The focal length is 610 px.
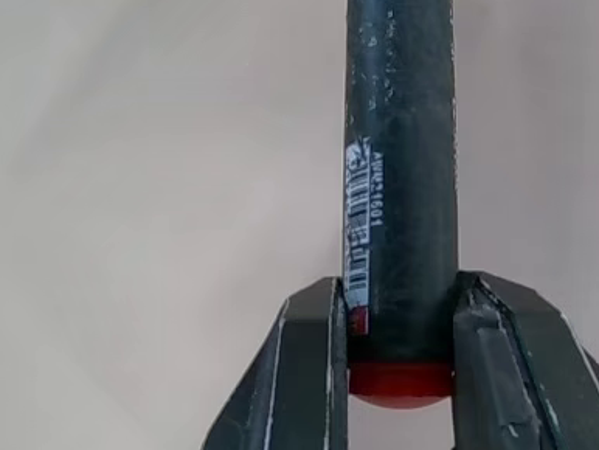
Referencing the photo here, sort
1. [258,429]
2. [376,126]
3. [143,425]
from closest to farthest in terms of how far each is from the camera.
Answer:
[258,429], [376,126], [143,425]

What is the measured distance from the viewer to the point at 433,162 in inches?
3.54

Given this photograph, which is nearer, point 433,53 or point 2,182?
point 433,53

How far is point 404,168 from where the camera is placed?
0.089 meters

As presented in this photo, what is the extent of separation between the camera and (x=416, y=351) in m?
0.084

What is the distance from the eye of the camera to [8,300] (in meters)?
0.163

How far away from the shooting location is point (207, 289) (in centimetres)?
14.7

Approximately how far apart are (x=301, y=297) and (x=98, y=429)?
0.090m

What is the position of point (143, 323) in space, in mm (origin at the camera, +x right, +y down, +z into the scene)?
(-38, 24, 152)

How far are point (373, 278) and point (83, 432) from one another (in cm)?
10.1

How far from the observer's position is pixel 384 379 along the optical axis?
0.278ft

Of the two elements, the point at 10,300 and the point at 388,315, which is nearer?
the point at 388,315

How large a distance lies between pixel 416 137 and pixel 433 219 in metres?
0.012

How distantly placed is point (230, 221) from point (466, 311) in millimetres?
77

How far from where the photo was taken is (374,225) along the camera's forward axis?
8.9 centimetres

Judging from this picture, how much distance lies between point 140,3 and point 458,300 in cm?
12.1

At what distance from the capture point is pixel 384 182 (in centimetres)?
9.0

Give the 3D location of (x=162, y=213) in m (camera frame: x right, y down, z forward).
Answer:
(-0.034, -0.003, 0.154)

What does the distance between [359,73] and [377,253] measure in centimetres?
2.8

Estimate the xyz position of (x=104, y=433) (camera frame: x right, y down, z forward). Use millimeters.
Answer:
(-48, 51, 152)

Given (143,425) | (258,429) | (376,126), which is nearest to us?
(258,429)

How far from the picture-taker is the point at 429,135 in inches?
3.55

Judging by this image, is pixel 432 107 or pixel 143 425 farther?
pixel 143 425
